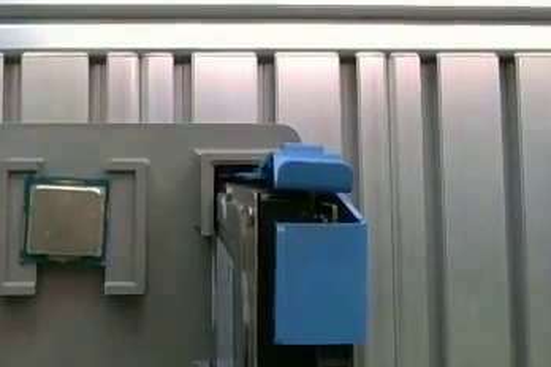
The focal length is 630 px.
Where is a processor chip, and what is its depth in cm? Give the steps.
Pixel: (65, 208)
Opposite edges: (63, 261), (67, 179)
Apparent size = sqrt((67 - 63)^2 + (261 - 179)^2) = 82 px
Actual size: about 3.5 cm
Distance = focal length * actual size / apparent size = 630 * 3.5 / 82 = 26.9 cm
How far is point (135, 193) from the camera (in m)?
0.273
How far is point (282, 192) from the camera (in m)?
0.138
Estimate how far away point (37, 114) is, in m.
0.288
